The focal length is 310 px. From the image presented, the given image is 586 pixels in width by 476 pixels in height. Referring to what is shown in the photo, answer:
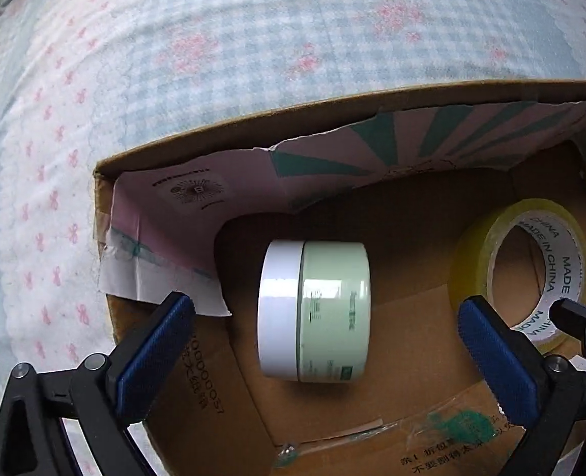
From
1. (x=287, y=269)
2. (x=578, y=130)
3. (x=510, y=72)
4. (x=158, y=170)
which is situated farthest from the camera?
(x=510, y=72)

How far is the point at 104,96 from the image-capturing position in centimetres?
20.8

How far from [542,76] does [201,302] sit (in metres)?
0.312

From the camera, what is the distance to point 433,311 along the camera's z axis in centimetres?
17.8

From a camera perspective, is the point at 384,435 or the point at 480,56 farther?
the point at 480,56

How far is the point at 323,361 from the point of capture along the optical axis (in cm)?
12.4

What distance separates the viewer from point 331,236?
0.183 m

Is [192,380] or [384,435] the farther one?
[384,435]

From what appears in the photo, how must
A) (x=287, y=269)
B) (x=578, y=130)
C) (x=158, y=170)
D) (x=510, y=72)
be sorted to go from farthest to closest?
(x=510, y=72)
(x=578, y=130)
(x=287, y=269)
(x=158, y=170)

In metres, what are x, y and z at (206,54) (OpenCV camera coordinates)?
(-0.070, -0.136, 0.203)

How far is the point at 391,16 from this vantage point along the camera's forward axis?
0.195 meters

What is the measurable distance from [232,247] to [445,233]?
5.13 inches

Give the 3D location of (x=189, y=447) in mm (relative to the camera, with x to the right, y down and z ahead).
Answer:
(-43, 84, 100)

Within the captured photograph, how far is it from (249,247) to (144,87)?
5.99 inches

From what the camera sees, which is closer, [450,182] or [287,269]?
[287,269]

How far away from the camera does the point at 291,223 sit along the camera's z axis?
18.3cm

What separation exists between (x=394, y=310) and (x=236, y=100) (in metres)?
0.171

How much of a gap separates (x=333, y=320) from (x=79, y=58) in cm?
31.8

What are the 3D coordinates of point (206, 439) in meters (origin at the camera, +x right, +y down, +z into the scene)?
(-0.039, 0.087, 0.112)

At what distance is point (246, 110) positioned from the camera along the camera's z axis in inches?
7.71

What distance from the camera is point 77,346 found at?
7.54 inches

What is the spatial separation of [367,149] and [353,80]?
0.099 meters

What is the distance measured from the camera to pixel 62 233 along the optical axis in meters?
0.200
